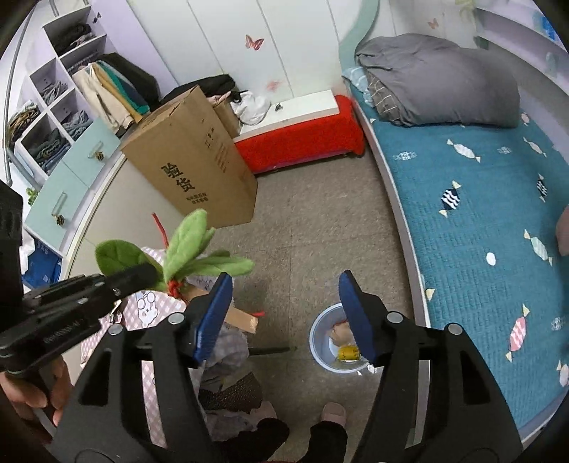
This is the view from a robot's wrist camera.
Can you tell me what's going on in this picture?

A gripper is held over a small bedroom with a patterned bed, a cardboard box, shelves of clothes, a round white basin on the floor and a soft green leaf-shaped item near one of its fingers.

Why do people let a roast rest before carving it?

Resting helps the meat hold on to its juices when it's sliced.

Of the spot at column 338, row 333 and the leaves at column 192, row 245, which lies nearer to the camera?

the leaves

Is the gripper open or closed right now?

The gripper is open, with its two fingers spread apart.

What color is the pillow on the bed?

The pillow is gray.

